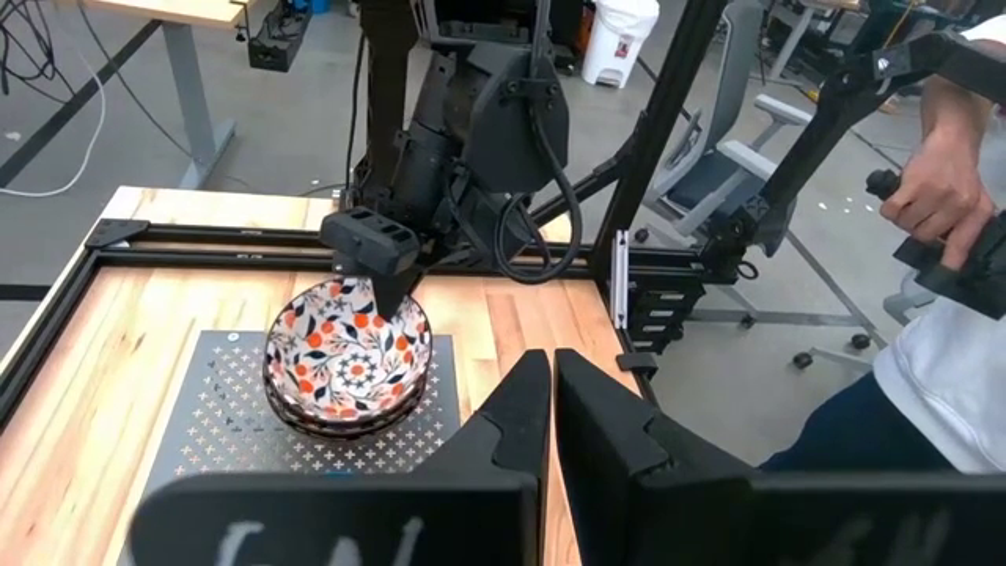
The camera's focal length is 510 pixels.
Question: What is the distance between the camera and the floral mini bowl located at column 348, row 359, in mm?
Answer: 425 mm

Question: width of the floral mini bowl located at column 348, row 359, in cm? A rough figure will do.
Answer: 13 cm

